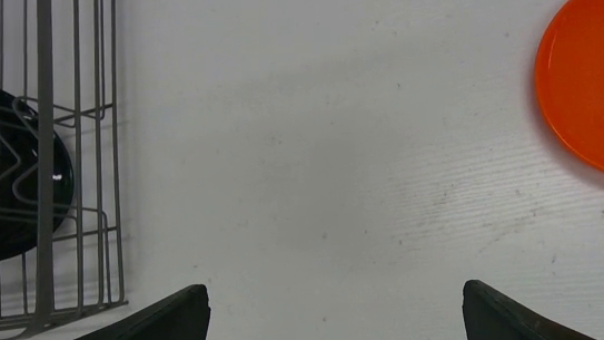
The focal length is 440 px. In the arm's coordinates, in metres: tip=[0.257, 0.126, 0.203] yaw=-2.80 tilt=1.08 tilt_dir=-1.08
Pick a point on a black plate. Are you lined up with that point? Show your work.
Black plate: at (12, 229)
Where the gripper would land, going straight down: (408, 304)
Offset right in the picture ≈ -0.305 m
Offset up in the picture ≈ 0.063 m
Picture right, in the arm's axes = (cos(yaw), sin(yaw)) = (cos(-2.80), sin(-2.80)) = (-0.942, -0.335)
Picture up, in the arm's axes = (-sin(yaw), cos(yaw)) = (0.335, -0.942)
Move = offset right · picture right + offset up · picture up = -0.305 · (-0.942, -0.335) + 0.063 · (0.335, -0.942) = (0.308, 0.043) m
New position = tip + move = (0.257, 0.126) + (0.308, 0.043) = (0.565, 0.169) m
Distance to move = √(0.308² + 0.043²) = 0.311 m
Lined up (within 0.02 m)? 0.311 ≥ 0.02, so no
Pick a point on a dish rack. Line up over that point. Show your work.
Dish rack: at (62, 70)
Where the gripper would land, going straight down: (408, 304)
Offset right in the picture ≈ -0.326 m
Offset up in the picture ≈ 0.229 m
Picture right, in the arm's axes = (cos(yaw), sin(yaw)) = (cos(-2.80), sin(-2.80)) = (-0.942, -0.335)
Picture up, in the arm's axes = (-sin(yaw), cos(yaw)) = (0.335, -0.942)
Move = offset right · picture right + offset up · picture up = -0.326 · (-0.942, -0.335) + 0.229 · (0.335, -0.942) = (0.384, -0.107) m
New position = tip + move = (0.257, 0.126) + (0.384, -0.107) = (0.641, 0.019) m
Distance to move = √(0.384² + (-0.107)²) = 0.399 m
Lined up to begin with (within 0.02 m)? 0.399 ≥ 0.02, so no
